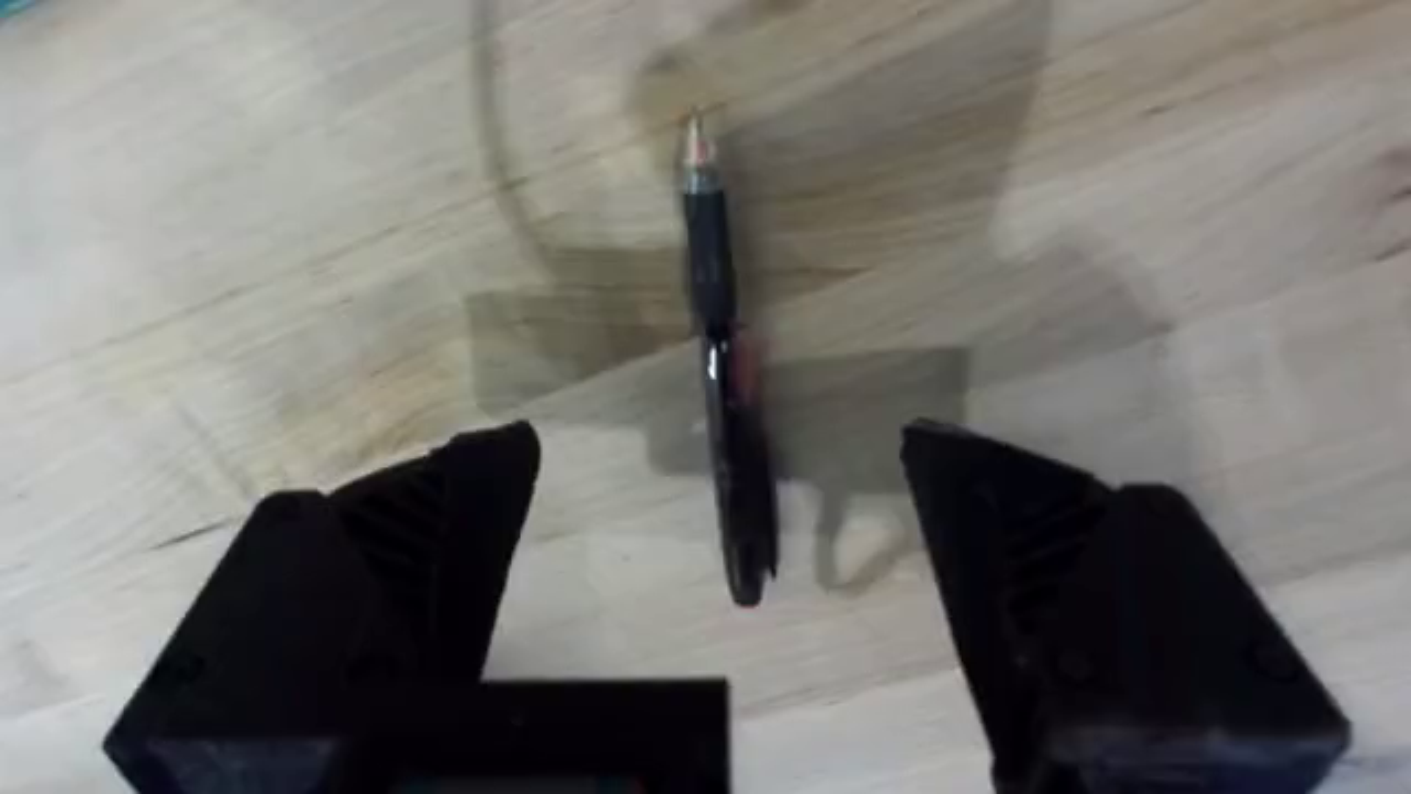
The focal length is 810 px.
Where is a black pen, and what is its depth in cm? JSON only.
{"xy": [726, 398], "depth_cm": 22.1}
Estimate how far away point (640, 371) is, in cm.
22.8
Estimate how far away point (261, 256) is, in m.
0.225
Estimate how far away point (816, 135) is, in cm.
19.7
